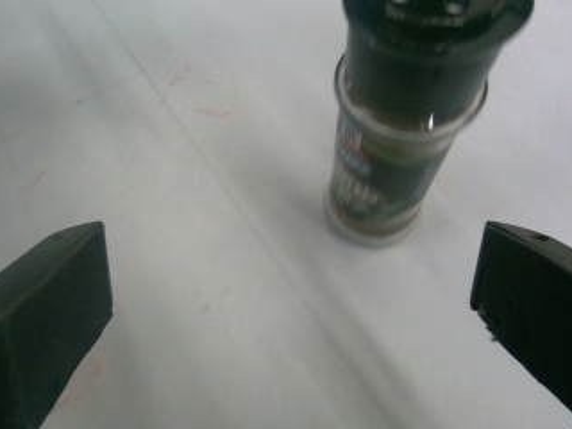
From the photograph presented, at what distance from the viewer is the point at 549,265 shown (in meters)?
0.08

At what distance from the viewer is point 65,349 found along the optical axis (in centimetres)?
6.8

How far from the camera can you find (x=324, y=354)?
5.99 inches

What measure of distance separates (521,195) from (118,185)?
191mm

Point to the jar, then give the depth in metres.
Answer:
(397, 145), 0.112 metres

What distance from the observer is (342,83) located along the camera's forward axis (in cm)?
11.4

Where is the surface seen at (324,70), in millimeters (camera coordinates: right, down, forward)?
(22, -83, 226)

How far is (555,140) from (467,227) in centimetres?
6.8

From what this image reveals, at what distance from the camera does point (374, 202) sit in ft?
0.46

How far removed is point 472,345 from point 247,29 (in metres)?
0.21

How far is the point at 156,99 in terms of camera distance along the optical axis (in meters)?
0.22

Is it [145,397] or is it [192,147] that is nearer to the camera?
[145,397]

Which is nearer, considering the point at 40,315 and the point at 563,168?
the point at 40,315

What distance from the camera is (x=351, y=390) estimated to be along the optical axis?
0.15m

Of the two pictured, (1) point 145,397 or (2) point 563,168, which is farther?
(2) point 563,168

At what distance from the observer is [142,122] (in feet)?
0.70

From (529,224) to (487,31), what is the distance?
0.12 metres

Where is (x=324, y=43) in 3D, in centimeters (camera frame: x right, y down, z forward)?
(2.3, -10.3, 23.7)
